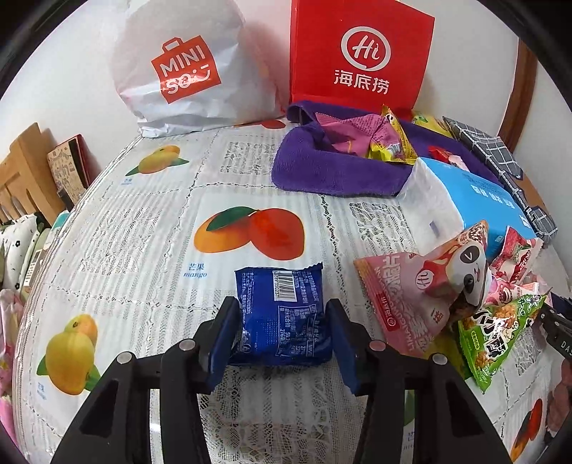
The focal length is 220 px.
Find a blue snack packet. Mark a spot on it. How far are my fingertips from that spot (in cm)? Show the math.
Where the fingertips would meet: pixel (281, 305), depth: about 13.1 cm
Blue snack packet: pixel (285, 327), depth: about 9.5 cm
Forward = object depth - fingertip depth = 9.5 - 13.1 = -3.6 cm
Right of the fingertips: about 0.1 cm
Down from the fingertips: about 0.1 cm
Total distance = sqrt(forward^2 + right^2 + down^2) = sqrt((-3.6)^2 + 0.1^2 + 0.1^2) = 3.6 cm
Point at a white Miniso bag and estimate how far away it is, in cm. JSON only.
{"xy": [203, 86], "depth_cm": 23.0}
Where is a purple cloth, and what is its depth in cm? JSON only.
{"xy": [306, 163], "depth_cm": 17.8}
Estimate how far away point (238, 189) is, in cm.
19.3
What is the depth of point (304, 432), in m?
0.08
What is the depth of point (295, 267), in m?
0.14
